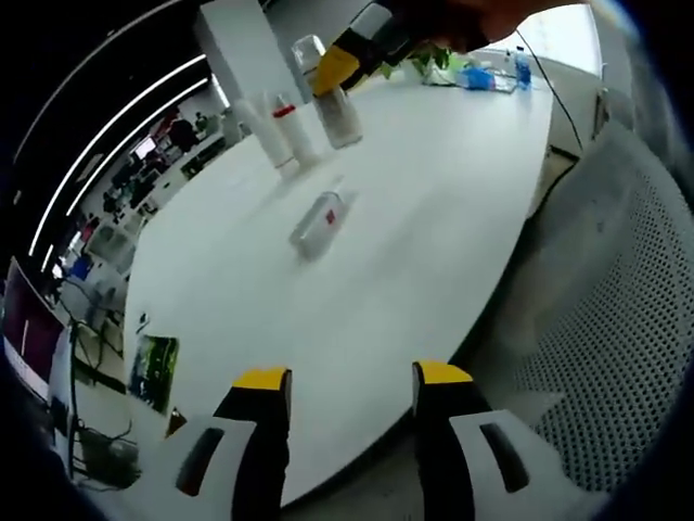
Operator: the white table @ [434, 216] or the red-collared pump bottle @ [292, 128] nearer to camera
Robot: The white table is closest.
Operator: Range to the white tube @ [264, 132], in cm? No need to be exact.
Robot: About 34cm from the camera.
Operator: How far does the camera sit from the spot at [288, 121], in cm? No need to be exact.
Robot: Approximately 35cm.
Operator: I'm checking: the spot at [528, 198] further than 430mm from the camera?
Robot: nope
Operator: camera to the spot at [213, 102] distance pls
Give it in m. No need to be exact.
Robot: The camera is 3.97m from the spot at [213, 102].
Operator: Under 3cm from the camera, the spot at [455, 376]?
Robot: nope
